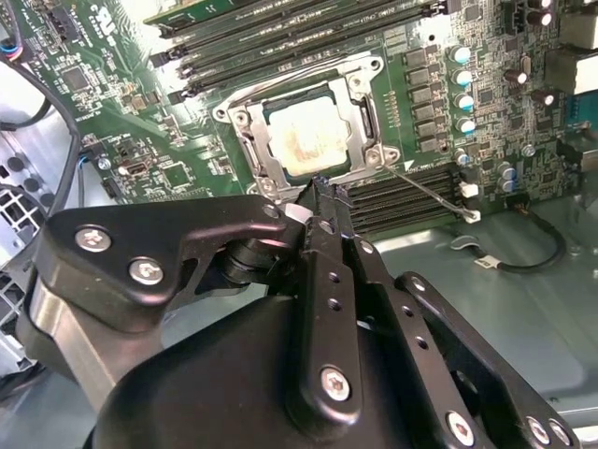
please estimate depth for pixel column 88, row 180 Roughly 26.6cm.
Work out how far the thin metal locking lever at pixel column 430, row 192 is from pixel column 374, row 374. It's about 18.8cm.
Need depth of the cpu cover at pixel column 366, row 92 from the camera. Maybe 20.9cm.
What is the depth value of the thin metal locking lever at pixel column 430, row 192? It's 24.3cm away.
Tell me the distance from the viewpoint to pixel column 104, row 377. Pixel column 104, row 377 sits about 6.1cm away.
How far away from the viewer does pixel column 499, row 24 sit? Maybe 19.3cm.
In this image, which is closer: pixel column 374, row 374 or pixel column 149, row 173? pixel column 374, row 374
From the camera, how far is pixel column 194, row 98? Maybe 21.9cm.
